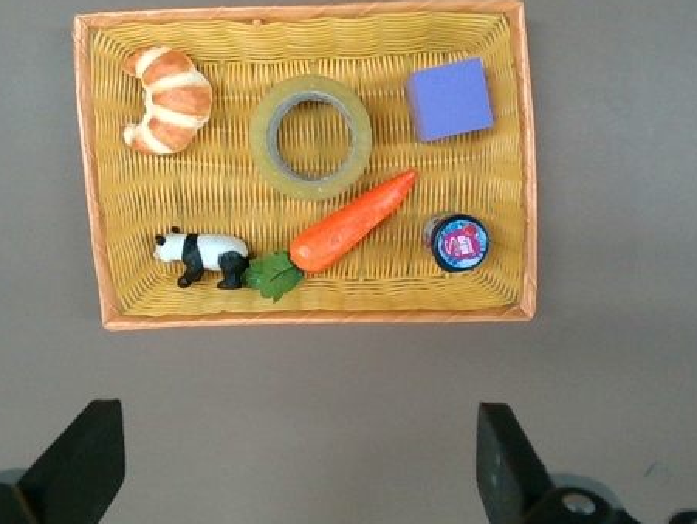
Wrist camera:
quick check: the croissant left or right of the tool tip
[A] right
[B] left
B
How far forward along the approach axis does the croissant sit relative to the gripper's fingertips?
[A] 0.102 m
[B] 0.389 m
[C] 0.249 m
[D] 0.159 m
B
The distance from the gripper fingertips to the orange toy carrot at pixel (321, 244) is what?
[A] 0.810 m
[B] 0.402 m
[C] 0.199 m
B
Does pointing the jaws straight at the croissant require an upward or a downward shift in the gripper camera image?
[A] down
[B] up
B
